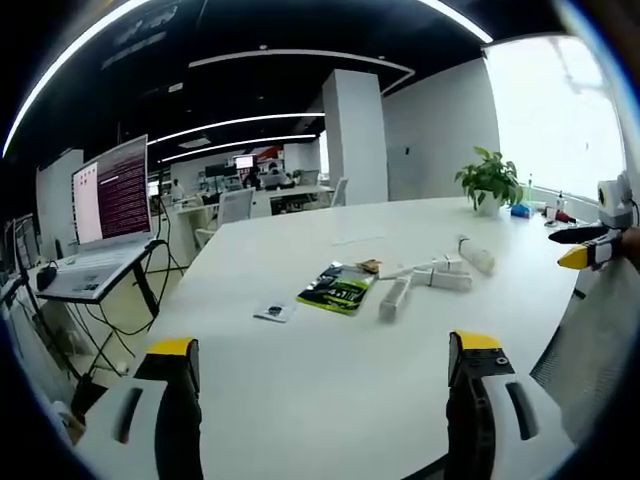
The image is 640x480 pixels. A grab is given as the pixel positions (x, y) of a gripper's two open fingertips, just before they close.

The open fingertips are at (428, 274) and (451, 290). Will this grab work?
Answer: No

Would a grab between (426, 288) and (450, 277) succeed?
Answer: Yes

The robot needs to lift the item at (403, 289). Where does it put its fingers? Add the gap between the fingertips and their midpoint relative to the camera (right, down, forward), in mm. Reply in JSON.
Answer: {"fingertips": [[381, 298], [416, 291]], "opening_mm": 69, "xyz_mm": [133, 97, 347]}

